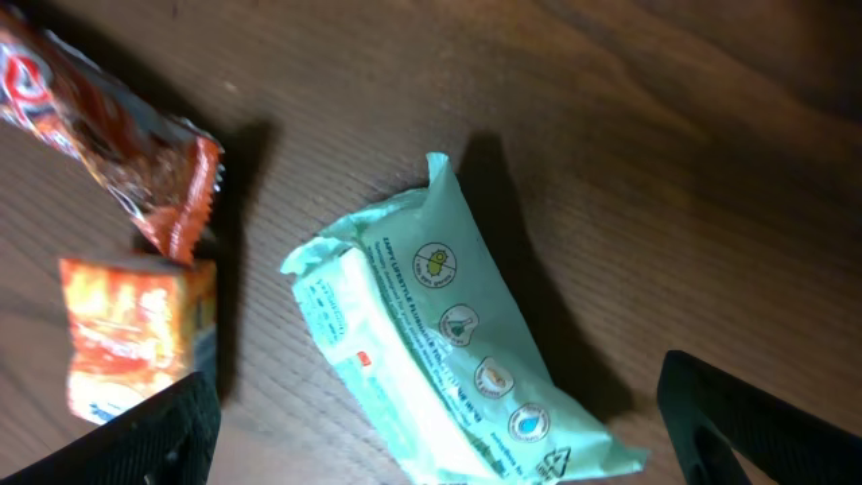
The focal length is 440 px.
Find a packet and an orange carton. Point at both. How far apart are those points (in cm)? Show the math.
Packet: at (420, 332), depth: about 12.6 cm
Orange carton: at (139, 298), depth: about 16.1 cm
Gap across the image: about 10.5 cm
Depth gap = 16.1 - 12.6 = 3.5 cm
Total distance = sqrt(gap across the image^2 + depth gap^2) = sqrt(10.5^2 + 3.5^2) = 11.1 cm
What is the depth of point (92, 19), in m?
0.181
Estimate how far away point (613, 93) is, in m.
0.137
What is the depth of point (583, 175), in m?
0.143
